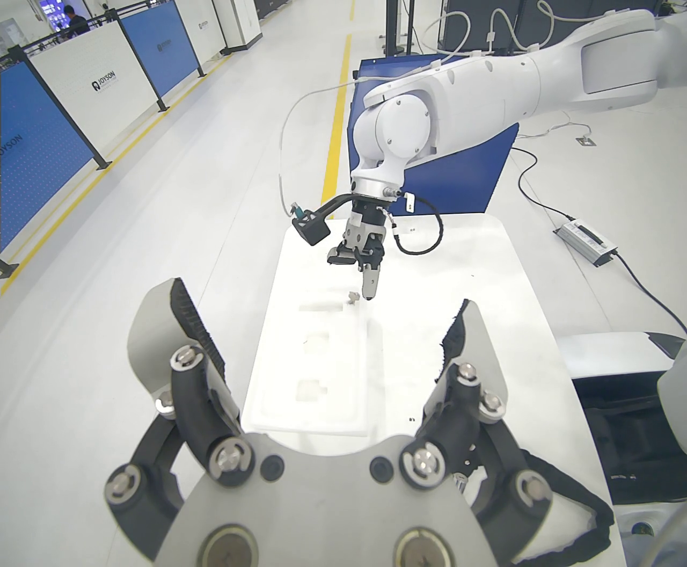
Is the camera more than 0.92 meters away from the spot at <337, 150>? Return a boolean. true
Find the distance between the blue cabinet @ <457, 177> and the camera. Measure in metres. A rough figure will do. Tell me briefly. Approximately 0.7 meters.
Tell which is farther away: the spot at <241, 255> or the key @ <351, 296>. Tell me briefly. The spot at <241, 255>, by depth.
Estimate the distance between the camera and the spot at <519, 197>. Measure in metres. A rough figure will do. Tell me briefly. Roughly 1.6 meters.
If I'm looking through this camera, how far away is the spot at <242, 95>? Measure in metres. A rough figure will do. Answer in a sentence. I'd estimate 3.3 meters.
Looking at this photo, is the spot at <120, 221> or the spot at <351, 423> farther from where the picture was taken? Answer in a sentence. The spot at <120, 221> is further away.
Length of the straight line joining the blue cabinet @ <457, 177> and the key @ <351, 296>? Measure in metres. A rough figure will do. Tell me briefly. Approximately 0.5 meters.
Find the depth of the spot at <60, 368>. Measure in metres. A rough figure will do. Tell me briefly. Roughly 1.3 meters.
